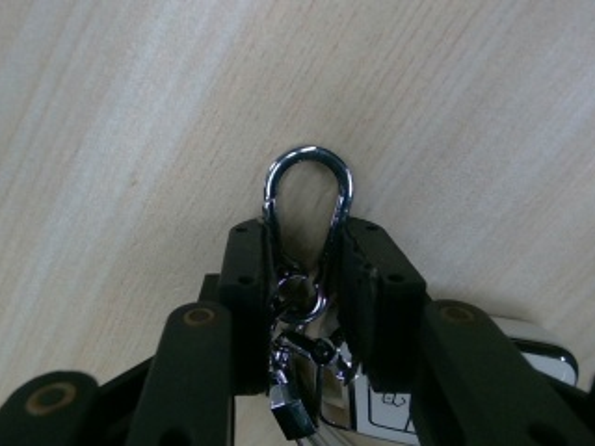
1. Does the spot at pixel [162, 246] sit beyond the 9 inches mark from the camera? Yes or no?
no
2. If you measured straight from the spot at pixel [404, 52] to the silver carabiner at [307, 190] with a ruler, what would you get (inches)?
1.6
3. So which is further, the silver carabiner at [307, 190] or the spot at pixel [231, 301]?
silver carabiner at [307, 190]
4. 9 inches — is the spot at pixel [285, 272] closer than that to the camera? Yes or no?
yes
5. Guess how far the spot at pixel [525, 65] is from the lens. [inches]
3.9
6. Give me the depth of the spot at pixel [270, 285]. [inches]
3.3
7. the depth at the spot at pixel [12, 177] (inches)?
4.0
